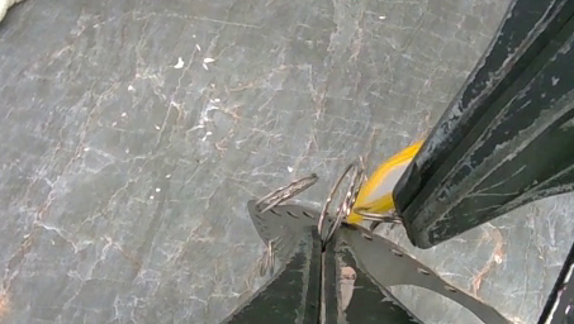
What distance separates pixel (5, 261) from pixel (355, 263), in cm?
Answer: 38.2 cm
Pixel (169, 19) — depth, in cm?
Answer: 50.5 cm
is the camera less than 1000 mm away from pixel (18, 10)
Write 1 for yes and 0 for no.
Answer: 1
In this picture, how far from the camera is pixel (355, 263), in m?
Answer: 0.110 m
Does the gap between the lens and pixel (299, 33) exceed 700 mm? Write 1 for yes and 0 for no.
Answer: 0
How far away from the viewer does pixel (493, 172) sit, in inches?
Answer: 3.8 in
